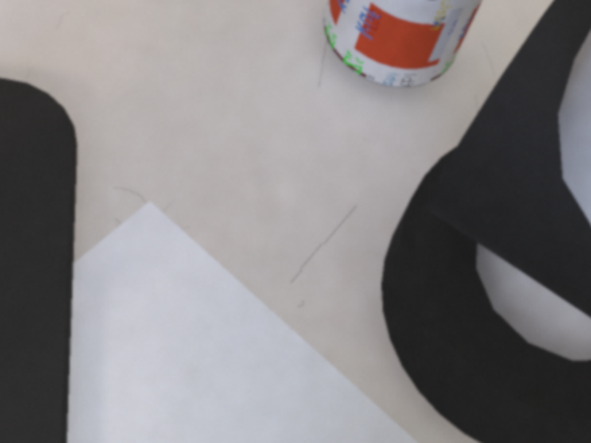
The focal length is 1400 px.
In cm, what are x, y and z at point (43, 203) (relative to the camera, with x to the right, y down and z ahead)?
(-8.2, -0.6, 46.3)

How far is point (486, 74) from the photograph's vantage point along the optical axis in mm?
536

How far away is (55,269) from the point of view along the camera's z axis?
45.3 centimetres

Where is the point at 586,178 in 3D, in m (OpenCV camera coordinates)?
(0.075, -0.011, 0.357)

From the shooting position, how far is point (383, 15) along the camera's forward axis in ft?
1.60

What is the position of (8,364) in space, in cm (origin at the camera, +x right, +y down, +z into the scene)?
(-8.7, 4.4, 43.4)

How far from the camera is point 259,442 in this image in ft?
1.47

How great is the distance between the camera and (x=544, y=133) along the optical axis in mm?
371

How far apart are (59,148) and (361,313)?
11.5 centimetres

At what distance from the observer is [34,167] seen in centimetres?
46.9

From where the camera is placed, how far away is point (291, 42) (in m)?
0.53

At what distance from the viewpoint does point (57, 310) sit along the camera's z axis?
44.6 cm

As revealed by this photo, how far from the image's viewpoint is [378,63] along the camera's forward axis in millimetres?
509
